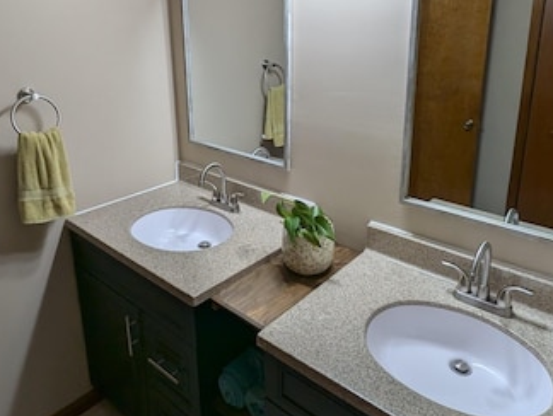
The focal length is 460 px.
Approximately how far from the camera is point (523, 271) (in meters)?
1.25

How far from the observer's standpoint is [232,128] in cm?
187

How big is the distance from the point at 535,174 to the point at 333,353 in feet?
2.22

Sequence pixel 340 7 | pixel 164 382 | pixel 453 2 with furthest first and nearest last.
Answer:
1. pixel 164 382
2. pixel 340 7
3. pixel 453 2

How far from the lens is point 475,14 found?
1.13 metres

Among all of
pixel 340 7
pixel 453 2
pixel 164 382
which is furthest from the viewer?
pixel 164 382

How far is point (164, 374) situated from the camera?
64.7 inches

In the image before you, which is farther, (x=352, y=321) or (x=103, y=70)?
(x=103, y=70)

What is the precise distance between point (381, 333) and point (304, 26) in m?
0.98

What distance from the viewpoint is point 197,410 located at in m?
1.57

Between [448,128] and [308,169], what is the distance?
0.54m

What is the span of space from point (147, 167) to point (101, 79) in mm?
452

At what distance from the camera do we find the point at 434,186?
4.45 ft

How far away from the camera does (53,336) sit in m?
1.94

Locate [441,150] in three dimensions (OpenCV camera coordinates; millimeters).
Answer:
(482, -175, 1314)

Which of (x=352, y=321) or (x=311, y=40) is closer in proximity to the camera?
(x=352, y=321)

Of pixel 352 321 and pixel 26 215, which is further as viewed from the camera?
pixel 26 215

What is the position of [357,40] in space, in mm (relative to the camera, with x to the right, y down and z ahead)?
(257, -534, 1366)

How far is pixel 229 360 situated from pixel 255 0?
1.25 metres

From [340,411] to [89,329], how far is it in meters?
1.29

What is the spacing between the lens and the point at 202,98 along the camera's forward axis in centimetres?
194

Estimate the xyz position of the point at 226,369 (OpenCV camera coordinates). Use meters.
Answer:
(-0.16, 0.50, 1.57)

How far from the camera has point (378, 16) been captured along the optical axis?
1.30 metres
